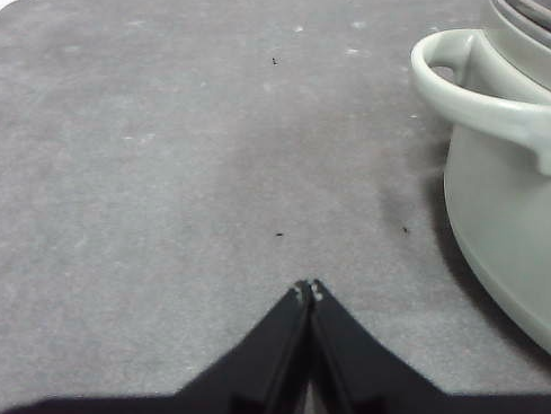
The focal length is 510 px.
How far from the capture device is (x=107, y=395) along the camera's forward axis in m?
0.231

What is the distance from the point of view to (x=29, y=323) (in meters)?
0.266

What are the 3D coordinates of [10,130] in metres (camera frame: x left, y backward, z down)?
(0.211, -0.424, -0.061)

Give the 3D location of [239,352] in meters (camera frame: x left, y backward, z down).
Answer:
(0.006, -0.093, 0.026)

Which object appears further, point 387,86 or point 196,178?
point 387,86

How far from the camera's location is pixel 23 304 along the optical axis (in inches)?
10.90

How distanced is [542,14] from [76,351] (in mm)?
240

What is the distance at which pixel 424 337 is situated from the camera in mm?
237

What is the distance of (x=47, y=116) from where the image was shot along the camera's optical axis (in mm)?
437

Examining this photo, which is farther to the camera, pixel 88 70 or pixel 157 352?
pixel 88 70

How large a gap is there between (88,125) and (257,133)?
0.455 feet

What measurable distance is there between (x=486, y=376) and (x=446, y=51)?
0.139m

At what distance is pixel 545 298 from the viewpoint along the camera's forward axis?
190mm

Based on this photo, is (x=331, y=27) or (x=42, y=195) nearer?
(x=42, y=195)

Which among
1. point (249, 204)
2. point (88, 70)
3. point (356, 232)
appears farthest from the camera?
point (88, 70)

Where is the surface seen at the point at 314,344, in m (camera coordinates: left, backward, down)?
(-0.008, -0.106, 0.028)

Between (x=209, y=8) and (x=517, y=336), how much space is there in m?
0.531

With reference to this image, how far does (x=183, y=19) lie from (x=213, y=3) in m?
0.060

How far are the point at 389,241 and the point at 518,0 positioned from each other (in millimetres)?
150

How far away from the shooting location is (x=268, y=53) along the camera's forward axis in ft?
1.663

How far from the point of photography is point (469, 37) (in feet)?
0.665

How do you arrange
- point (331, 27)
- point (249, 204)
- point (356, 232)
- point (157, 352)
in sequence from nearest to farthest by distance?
1. point (157, 352)
2. point (356, 232)
3. point (249, 204)
4. point (331, 27)

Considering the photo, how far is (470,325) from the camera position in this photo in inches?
9.42
